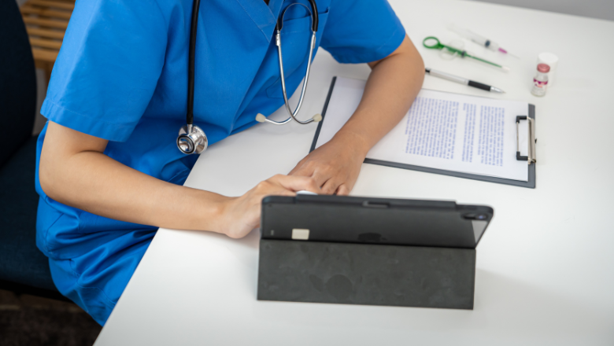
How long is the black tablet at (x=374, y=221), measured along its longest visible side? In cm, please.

I'd guess 23.6 cm.

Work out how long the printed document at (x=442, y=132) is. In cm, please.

Probably 29.2 cm.

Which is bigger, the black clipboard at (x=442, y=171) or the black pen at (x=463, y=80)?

The black clipboard.

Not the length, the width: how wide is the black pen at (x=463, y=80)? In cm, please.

Probably around 1.0 cm.

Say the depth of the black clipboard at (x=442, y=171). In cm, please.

82.1 cm, roughly.

